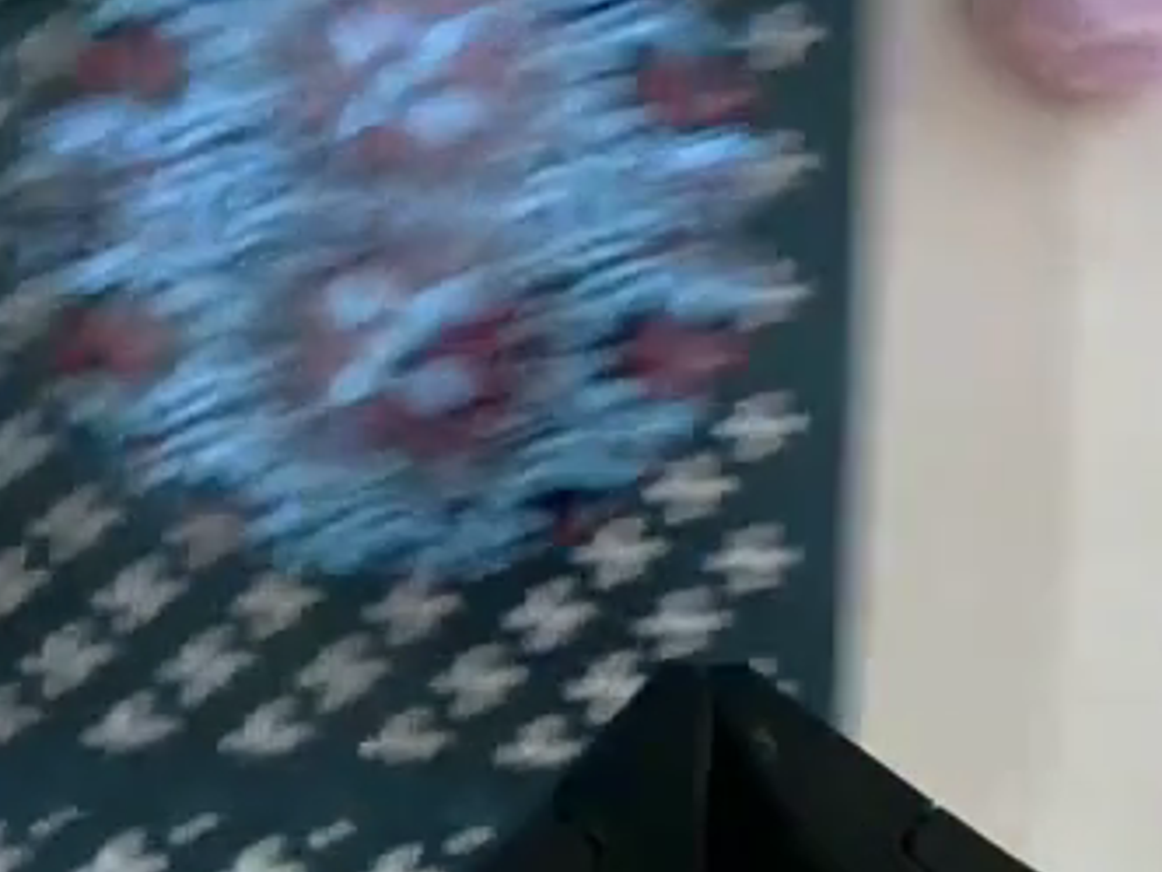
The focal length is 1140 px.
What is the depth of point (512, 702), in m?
0.134
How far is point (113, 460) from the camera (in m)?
0.133
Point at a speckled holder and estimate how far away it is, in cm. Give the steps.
Location: (397, 152)
Edge pixels: (33, 225), (736, 225)
Apparent span = 736 - 33 = 703 px
Physical span ~ 8.4 cm
Depth = focal length * physical span / apparent span = 1140 * 8.4 / 703 = 13.6 cm
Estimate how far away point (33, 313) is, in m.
0.133
